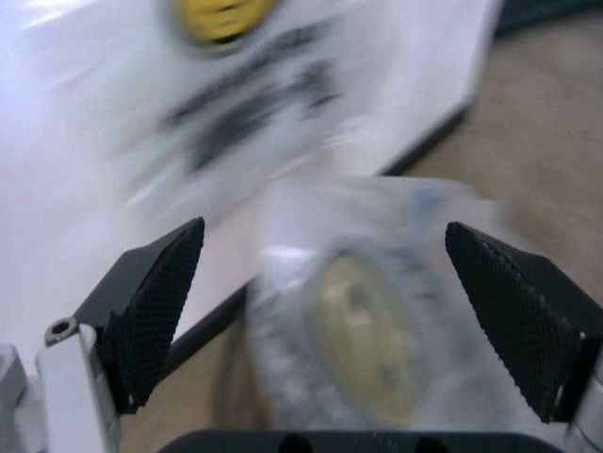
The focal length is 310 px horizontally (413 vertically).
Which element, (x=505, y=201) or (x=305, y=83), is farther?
(x=505, y=201)

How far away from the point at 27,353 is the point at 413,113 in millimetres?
615

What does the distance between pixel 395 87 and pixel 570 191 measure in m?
0.447

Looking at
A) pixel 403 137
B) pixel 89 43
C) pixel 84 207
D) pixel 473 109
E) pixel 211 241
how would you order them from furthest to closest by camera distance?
pixel 473 109 → pixel 403 137 → pixel 211 241 → pixel 84 207 → pixel 89 43

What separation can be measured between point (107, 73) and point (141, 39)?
0.151ft

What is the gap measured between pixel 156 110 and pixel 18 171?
0.124 meters

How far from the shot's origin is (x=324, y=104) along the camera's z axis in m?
0.381

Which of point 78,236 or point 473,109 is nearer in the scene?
point 78,236

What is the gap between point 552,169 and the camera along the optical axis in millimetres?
660

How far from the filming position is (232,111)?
0.316 meters

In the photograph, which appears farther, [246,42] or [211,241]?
[211,241]

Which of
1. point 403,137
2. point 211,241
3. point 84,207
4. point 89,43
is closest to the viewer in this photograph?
point 89,43

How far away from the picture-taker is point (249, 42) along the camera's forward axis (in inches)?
11.37

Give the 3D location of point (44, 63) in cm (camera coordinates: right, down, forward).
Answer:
(-20.0, -9.7, 23.7)

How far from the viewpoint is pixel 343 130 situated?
0.412 metres

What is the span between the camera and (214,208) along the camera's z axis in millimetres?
366

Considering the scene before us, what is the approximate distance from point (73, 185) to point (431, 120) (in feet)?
1.896

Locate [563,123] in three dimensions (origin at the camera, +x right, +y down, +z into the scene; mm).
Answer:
(622, -189, 721)

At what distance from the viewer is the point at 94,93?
26.5 cm

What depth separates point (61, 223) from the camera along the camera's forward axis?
0.306 metres

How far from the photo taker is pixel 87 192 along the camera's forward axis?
30.4 cm

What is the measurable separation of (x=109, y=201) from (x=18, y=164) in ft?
0.248

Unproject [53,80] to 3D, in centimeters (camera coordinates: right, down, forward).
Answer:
(-20.0, -9.0, 24.5)
